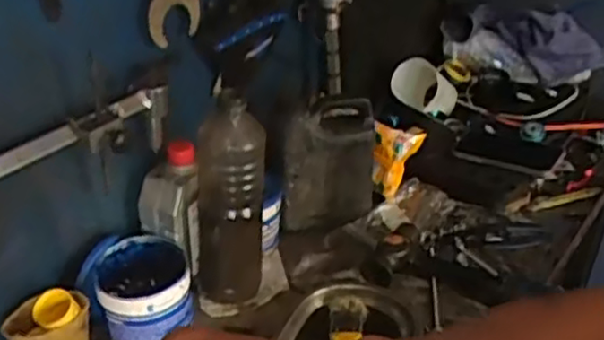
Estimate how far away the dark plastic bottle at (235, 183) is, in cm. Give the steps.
Edge pixels: (230, 87), (230, 304)
Physical size: about 24.6 cm
Size in pixels = 304 - 87 = 217 px
Focal length: about 700 px
Distance = focal length * physical size / size in pixels = 700 * 24.6 / 217 = 79.4 cm
